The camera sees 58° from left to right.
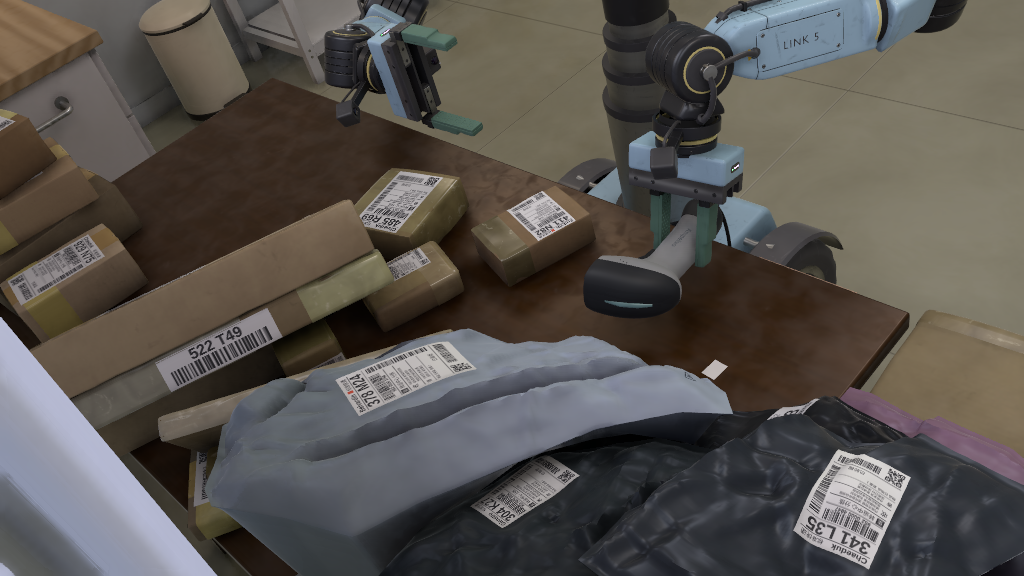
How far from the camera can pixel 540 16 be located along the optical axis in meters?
3.284

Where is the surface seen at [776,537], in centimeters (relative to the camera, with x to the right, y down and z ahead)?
(18.1, 17.1, 63.8)

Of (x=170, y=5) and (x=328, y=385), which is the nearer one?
(x=328, y=385)

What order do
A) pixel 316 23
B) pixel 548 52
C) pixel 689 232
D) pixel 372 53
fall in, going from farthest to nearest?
1. pixel 316 23
2. pixel 548 52
3. pixel 372 53
4. pixel 689 232

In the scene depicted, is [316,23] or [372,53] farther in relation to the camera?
[316,23]

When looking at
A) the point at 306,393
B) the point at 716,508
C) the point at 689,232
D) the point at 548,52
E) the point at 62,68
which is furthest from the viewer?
the point at 548,52

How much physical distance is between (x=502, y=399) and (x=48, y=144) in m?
0.985

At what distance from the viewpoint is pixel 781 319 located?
3.240 ft

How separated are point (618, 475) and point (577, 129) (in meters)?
2.098

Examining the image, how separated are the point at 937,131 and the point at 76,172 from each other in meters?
1.970

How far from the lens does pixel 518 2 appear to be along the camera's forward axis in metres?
3.406

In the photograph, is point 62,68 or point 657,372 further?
point 62,68

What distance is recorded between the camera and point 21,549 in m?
0.291

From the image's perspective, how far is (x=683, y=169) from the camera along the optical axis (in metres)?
0.956

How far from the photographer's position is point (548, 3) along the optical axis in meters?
3.344

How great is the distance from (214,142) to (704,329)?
3.128 ft

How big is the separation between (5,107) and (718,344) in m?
1.451

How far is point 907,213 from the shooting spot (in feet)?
7.012

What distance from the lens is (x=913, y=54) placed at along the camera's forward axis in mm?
2588

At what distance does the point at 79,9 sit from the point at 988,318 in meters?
2.861

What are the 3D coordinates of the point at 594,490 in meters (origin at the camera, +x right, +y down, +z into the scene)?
(0.062, 0.152, 0.697)

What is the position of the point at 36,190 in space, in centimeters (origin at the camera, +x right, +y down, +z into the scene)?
(-65.7, -13.5, 128.7)

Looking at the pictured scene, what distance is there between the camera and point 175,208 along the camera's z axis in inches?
56.85
